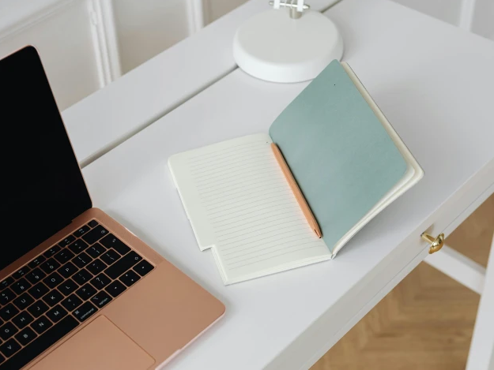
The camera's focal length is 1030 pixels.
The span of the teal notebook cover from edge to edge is 12.1 centimeters.
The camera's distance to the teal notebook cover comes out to 117.5 centimeters.
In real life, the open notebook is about 25.9 centimeters long.
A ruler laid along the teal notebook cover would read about 17.5 centimeters.
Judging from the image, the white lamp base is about 14.9 centimeters long.
